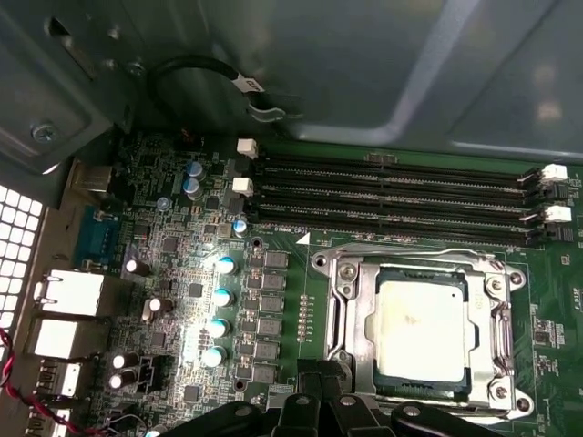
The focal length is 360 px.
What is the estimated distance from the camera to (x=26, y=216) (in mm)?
138

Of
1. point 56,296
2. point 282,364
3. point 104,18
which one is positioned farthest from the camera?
point 282,364

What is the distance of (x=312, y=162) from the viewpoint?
0.188 meters

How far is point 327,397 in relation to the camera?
0.115 m

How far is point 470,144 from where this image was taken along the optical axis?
7.19 inches

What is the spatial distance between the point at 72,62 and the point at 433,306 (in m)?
0.169

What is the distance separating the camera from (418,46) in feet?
0.411

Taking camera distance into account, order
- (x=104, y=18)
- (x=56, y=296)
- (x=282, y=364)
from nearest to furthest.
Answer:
(x=104, y=18) < (x=56, y=296) < (x=282, y=364)

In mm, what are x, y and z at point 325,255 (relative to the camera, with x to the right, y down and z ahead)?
(17, 16, 176)

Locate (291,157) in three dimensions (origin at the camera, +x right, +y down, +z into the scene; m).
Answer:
(0.000, -0.034, 0.188)

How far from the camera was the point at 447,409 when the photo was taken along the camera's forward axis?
15.5cm

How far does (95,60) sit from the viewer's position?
0.126 m

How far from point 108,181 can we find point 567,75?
0.616 ft

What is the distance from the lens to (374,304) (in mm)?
164

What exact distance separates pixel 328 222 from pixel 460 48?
92 mm

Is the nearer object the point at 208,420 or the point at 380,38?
the point at 208,420

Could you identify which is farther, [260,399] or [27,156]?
[260,399]

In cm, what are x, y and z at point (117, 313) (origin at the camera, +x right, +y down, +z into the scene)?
(-8.0, 4.2, 16.5)

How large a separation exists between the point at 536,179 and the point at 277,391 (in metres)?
0.160

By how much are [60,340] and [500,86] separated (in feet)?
0.653

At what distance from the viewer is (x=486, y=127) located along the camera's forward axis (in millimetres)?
166

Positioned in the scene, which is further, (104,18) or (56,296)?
(56,296)

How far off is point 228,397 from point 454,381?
0.329ft
